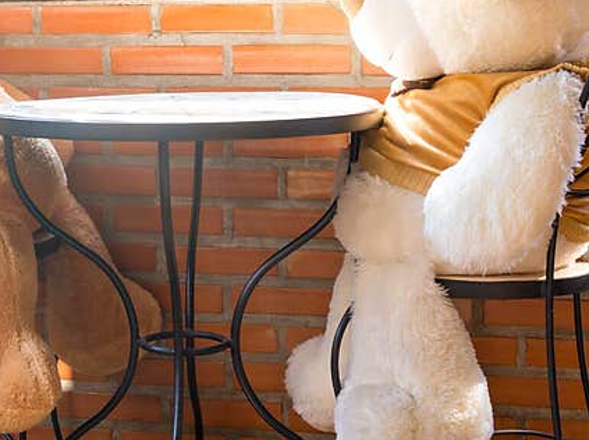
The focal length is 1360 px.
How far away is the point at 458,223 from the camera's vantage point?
2.03m

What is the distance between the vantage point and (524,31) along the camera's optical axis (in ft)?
6.76

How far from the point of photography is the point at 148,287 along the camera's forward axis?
2.68 m

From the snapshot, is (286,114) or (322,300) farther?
(322,300)

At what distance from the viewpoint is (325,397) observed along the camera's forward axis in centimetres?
230

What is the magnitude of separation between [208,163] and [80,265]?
1.10ft

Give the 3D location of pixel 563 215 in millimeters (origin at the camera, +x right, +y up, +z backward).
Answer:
(407, 7, -2108)

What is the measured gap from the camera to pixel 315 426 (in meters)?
2.41

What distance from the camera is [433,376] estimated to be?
207 cm

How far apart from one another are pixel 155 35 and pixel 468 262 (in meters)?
0.88

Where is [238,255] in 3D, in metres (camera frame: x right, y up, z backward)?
(-0.11, -0.07, -2.64)

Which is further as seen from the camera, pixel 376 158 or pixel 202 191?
pixel 202 191

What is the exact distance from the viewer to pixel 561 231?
2.12 meters

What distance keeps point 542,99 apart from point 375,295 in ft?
1.31

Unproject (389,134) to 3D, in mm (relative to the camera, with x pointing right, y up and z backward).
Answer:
(150, 137, -2200)

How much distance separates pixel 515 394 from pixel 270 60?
783 millimetres

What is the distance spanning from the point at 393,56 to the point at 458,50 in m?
0.13

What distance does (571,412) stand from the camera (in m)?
2.59

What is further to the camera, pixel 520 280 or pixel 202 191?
pixel 202 191

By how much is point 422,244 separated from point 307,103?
1.05 ft

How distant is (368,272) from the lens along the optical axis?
86.0 inches
